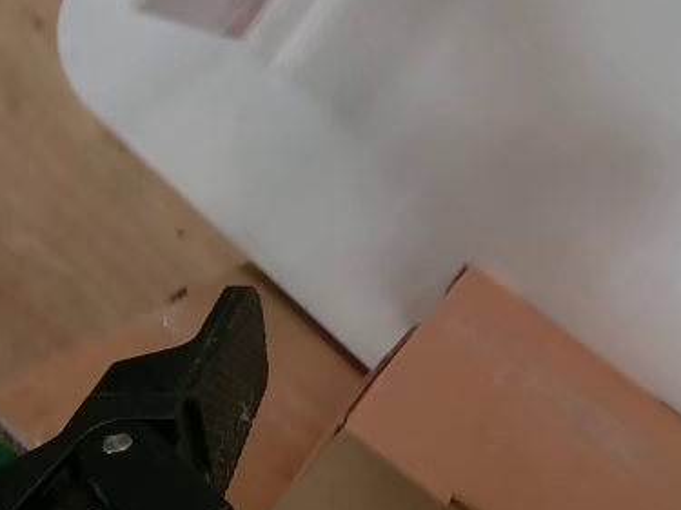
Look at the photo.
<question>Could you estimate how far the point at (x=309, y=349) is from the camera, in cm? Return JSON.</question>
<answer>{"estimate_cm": 42.7}</answer>
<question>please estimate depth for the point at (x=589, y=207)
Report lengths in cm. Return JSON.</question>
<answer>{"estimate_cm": 39.3}</answer>
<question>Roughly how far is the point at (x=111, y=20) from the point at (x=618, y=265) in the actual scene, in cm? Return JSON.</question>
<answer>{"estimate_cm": 28.6}</answer>
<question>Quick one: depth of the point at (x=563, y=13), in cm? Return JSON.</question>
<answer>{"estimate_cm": 37.5}</answer>
